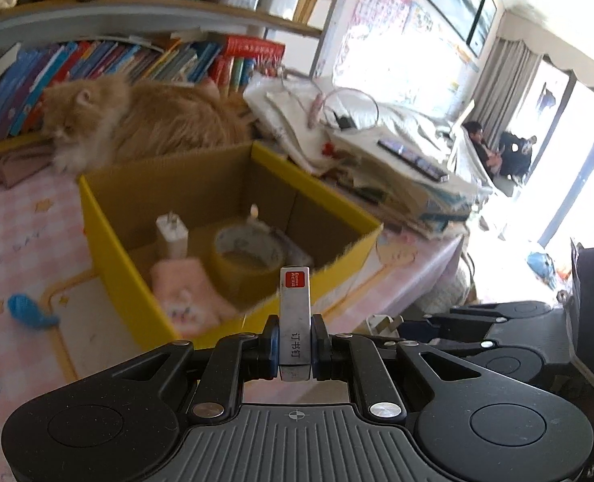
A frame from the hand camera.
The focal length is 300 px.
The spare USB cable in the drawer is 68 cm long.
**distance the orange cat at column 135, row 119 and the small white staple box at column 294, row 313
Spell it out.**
forty-six centimetres

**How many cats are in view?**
One cat

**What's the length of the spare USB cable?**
The spare USB cable is 68 cm long.

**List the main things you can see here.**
A black gripper, a small white and red box, an open box with a tape roll and a white plug inside, a cat, books, a stack of papers and a curtain.

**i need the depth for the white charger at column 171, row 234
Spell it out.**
thirty-one centimetres

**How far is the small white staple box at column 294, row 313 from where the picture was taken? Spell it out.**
thirteen centimetres

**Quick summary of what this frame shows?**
A gripper holds a small white and red box in front of an open yellow-edged box of odds and ends on a table, with a cat lying behind it.

